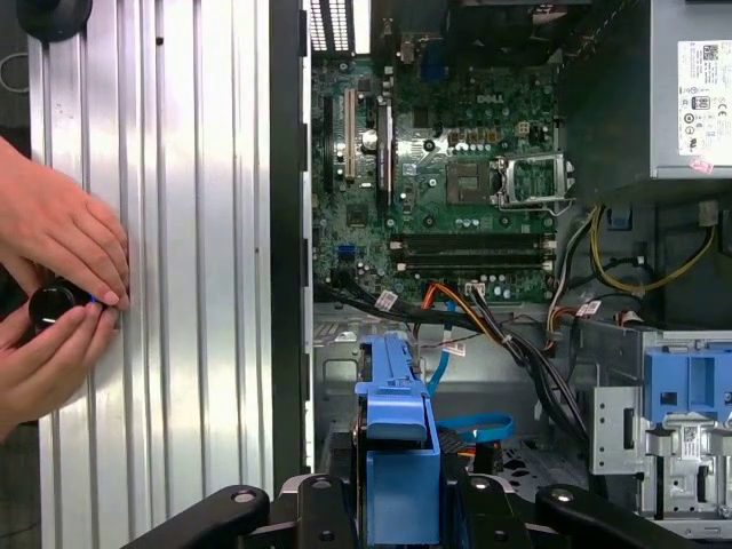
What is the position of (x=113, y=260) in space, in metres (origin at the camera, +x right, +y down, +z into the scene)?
(-0.250, -0.019, 0.452)

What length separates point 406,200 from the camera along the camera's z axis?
450 mm

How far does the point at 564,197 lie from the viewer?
42.5 centimetres

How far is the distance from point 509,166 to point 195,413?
408mm

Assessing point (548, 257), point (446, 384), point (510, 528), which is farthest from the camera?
point (446, 384)

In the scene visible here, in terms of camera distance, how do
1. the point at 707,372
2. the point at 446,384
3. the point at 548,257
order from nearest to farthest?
the point at 707,372, the point at 548,257, the point at 446,384

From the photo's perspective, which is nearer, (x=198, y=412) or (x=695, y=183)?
(x=695, y=183)

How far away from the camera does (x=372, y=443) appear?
13.5 centimetres

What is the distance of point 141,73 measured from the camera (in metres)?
0.472

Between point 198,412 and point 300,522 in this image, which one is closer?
point 300,522

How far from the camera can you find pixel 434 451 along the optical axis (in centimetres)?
13.1

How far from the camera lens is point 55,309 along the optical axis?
419 millimetres

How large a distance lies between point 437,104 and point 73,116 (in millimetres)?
377

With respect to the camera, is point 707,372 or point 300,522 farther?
point 707,372

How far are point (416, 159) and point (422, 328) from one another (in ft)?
0.552

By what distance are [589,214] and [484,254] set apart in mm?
110

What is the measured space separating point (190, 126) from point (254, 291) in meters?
0.185

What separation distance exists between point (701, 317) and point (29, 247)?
2.004ft

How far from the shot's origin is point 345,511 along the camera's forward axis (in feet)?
0.324

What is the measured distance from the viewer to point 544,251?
442 mm

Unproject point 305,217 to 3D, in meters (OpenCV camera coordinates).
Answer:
(-0.038, -0.041, 0.301)

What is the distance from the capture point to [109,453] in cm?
47.6

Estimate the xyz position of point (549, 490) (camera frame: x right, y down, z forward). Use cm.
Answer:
(4.7, 5.3, 11.3)
